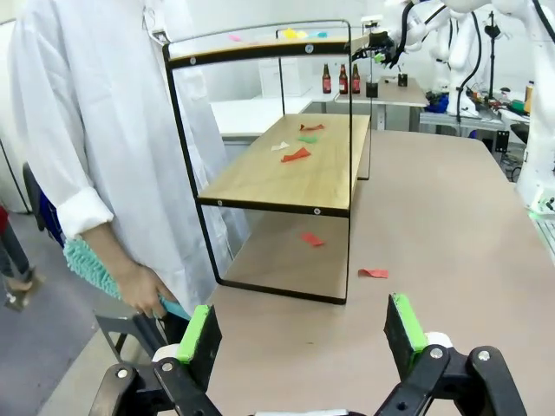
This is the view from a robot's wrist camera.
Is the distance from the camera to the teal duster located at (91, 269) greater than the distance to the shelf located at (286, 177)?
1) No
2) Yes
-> 2
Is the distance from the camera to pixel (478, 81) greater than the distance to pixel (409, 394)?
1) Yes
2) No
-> 1
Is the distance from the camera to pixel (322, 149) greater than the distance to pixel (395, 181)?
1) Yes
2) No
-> 2
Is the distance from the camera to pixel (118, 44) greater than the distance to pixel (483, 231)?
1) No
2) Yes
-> 1
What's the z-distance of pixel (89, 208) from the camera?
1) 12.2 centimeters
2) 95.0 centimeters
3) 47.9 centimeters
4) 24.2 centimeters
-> 3
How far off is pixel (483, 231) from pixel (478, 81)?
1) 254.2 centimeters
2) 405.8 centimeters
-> 1
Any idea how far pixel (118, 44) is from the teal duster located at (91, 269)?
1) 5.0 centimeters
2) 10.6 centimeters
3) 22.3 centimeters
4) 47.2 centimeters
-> 4
